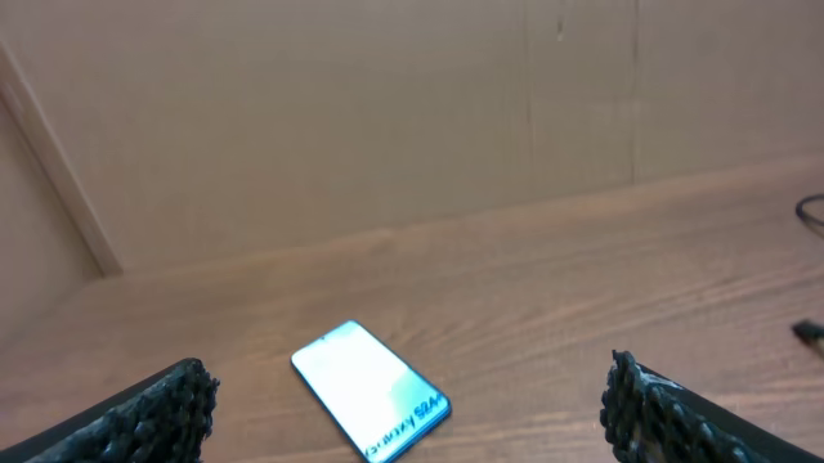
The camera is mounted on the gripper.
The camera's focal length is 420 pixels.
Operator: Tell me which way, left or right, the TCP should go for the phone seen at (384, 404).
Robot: left
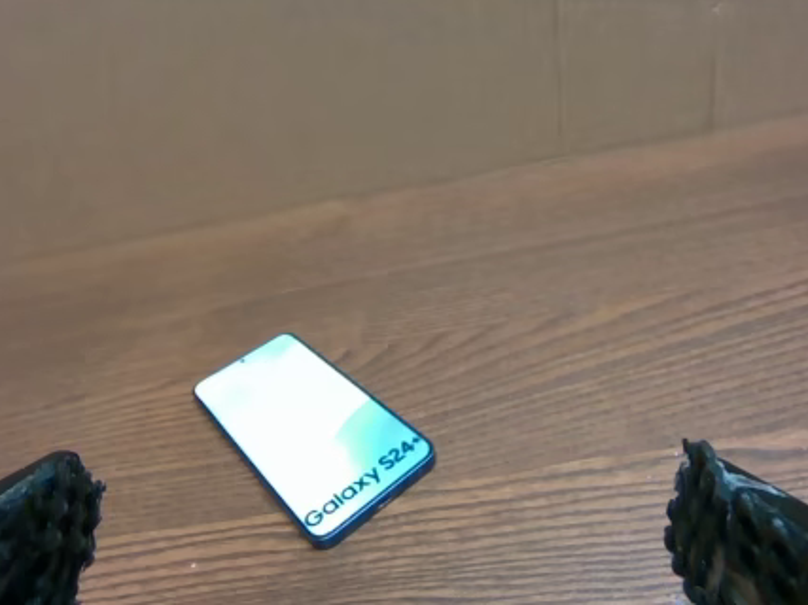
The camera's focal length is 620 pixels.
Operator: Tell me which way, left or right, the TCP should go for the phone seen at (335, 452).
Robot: left
